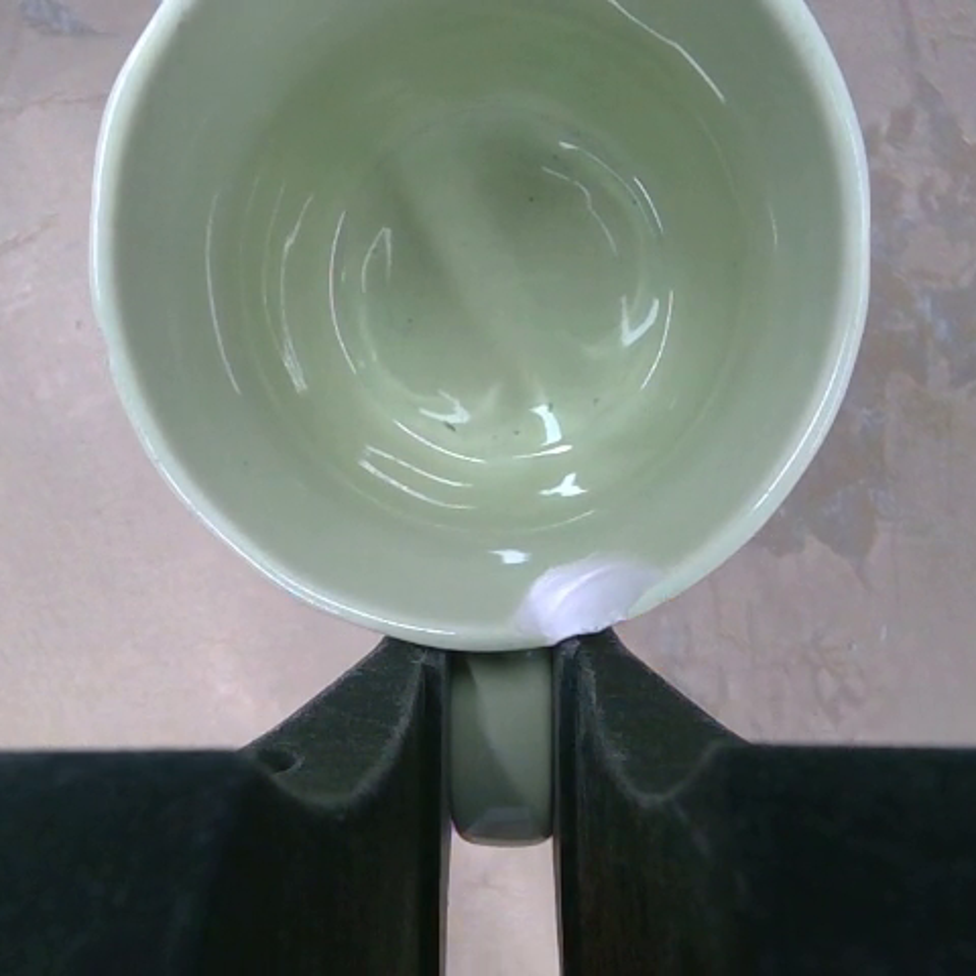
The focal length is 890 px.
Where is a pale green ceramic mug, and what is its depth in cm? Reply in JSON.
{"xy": [480, 218], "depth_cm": 16.9}
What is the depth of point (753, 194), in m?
0.120
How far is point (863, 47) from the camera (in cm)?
31.0
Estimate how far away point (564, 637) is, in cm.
11.0
